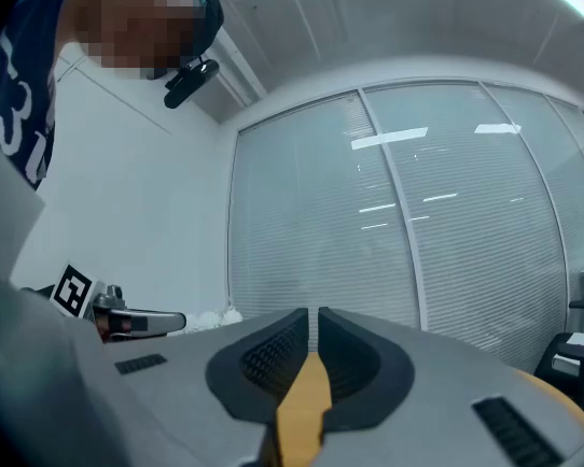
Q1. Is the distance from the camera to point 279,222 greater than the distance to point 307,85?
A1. no

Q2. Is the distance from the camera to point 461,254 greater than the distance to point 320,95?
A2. no

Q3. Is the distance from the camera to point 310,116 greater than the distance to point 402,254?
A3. yes

